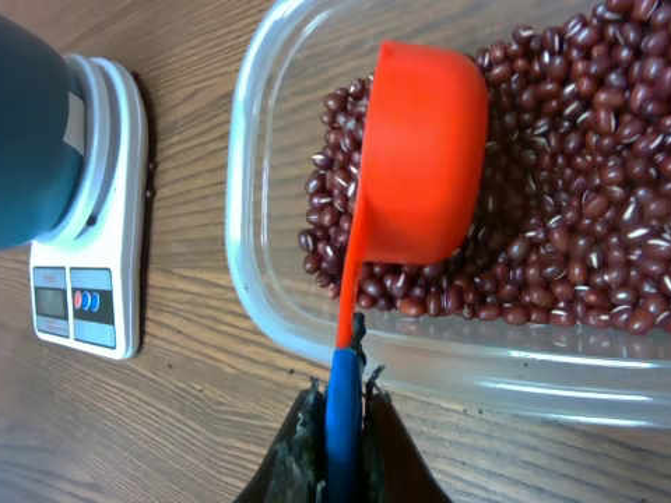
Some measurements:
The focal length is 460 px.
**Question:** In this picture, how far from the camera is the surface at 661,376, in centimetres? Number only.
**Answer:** 7.9

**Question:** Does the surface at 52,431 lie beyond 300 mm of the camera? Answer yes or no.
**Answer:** Yes.

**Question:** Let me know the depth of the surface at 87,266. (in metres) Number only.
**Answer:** 0.332

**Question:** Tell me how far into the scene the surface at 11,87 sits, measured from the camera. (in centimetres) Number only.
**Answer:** 25.9

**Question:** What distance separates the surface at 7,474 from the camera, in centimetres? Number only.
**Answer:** 45.7

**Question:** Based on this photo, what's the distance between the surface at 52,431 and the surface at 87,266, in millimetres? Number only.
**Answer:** 174

